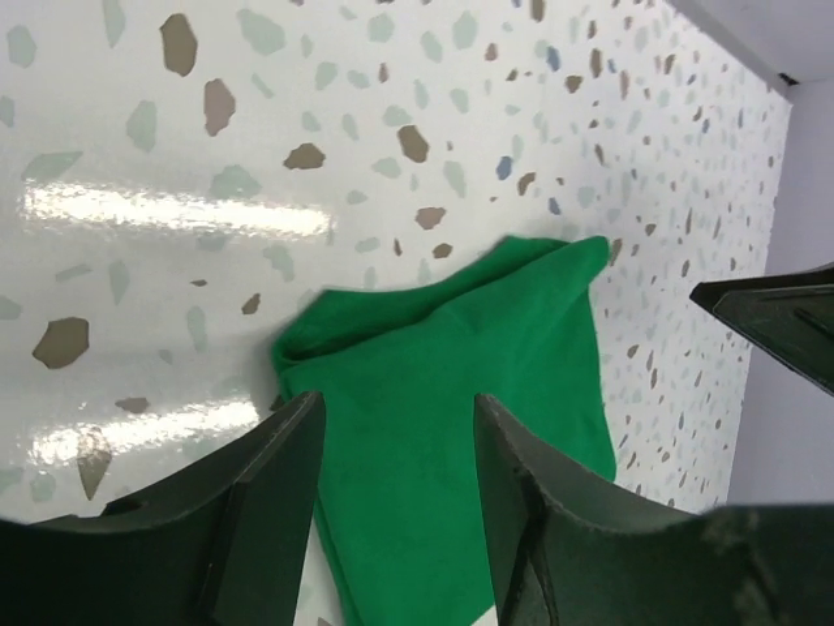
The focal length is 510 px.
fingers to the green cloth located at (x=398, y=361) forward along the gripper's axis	6.3 cm
